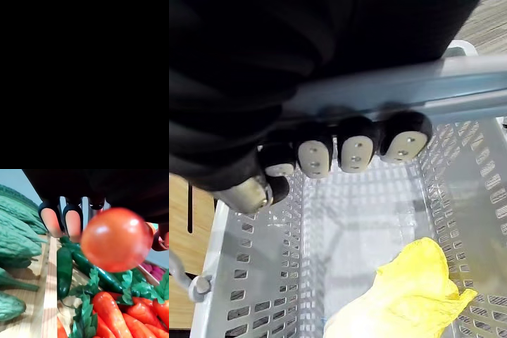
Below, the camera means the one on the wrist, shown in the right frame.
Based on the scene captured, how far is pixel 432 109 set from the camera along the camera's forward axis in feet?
0.296

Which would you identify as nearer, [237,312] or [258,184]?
[258,184]

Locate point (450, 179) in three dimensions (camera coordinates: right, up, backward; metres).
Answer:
(0.133, -0.013, -0.269)

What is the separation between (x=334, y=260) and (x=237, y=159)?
31.1 centimetres

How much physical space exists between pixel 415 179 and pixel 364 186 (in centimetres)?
8.4

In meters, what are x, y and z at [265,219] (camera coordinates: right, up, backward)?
(-0.089, -0.062, -0.252)

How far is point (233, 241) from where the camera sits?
0.190m

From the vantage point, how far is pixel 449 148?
0.267 metres

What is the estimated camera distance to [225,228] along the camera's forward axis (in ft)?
0.597

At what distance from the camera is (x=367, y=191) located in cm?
38.5

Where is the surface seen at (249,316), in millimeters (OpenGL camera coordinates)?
(-87, -146, -197)

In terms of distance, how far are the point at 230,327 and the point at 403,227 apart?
271 mm

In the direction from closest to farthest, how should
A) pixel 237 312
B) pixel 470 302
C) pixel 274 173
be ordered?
pixel 274 173 → pixel 237 312 → pixel 470 302

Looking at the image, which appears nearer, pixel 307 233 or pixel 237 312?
pixel 237 312

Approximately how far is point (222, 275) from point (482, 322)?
267 mm

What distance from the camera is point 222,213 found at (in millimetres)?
189

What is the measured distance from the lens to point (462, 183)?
0.243 m

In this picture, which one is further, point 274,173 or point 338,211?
point 338,211

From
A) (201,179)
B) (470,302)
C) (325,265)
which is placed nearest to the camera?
(201,179)

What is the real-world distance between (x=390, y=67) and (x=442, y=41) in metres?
0.016

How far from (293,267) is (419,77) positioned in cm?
30.3

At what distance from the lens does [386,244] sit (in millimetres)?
342

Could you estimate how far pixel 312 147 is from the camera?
0.086 m
